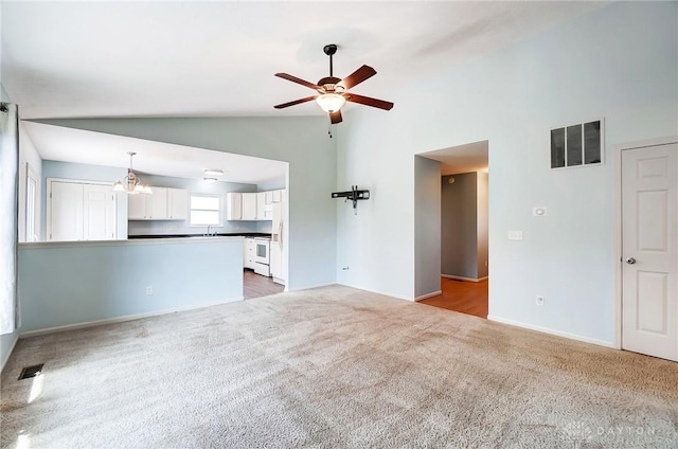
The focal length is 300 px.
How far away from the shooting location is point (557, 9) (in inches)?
125

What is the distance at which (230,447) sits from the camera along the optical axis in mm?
1757

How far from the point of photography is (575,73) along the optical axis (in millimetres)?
3379

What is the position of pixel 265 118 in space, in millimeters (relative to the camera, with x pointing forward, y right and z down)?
(5363, -1310, -1894)

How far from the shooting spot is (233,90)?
12.4ft

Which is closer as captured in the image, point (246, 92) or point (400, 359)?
point (400, 359)

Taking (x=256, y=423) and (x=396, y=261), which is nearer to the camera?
(x=256, y=423)

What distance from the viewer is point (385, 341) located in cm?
332

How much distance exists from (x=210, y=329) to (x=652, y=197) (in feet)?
16.2

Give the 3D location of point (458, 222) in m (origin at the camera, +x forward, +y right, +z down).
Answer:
(7.12, 2.81, -0.04)

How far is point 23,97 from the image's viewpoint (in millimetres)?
2869

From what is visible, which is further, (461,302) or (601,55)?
(461,302)

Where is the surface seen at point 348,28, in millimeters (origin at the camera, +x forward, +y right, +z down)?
(2975, 89, -1939)

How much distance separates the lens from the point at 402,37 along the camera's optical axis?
3332mm

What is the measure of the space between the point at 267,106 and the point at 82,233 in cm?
477

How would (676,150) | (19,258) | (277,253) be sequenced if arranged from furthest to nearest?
(277,253) > (19,258) > (676,150)

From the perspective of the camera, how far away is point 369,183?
5.69 meters

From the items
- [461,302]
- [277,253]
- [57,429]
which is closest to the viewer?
[57,429]

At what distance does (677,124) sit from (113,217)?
8.85 metres

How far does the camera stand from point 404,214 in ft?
16.8

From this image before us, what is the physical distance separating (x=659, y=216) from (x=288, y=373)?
3.83m

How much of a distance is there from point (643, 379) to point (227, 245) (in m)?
5.08

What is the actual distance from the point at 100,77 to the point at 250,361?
2973mm
